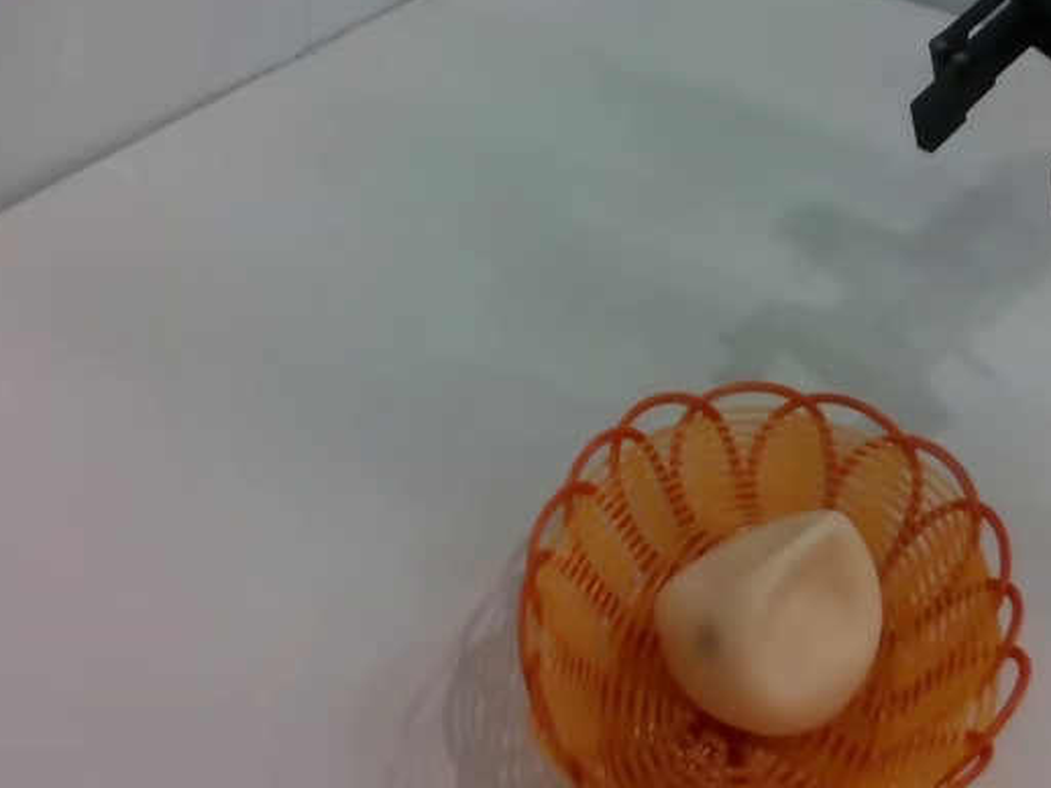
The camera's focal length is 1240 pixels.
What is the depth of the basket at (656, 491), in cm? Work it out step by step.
Real span ≈ 14.0 cm
Edge pixels: (524, 585), (1015, 585)
Span in the image = 1015 − 524 = 491 px
Depth = focal length × real span ÷ span in the image = 1240 × 14.0 ÷ 491 = 35.4 cm
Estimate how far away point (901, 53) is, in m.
0.804
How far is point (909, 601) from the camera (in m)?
0.378
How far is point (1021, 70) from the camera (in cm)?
81.3
